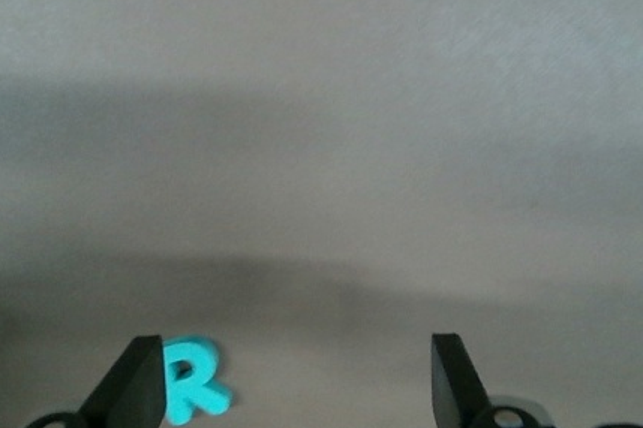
Q: fingertips to the small blue foam letter at (191, 386) under 20 cm? Yes or no?
A: Yes.
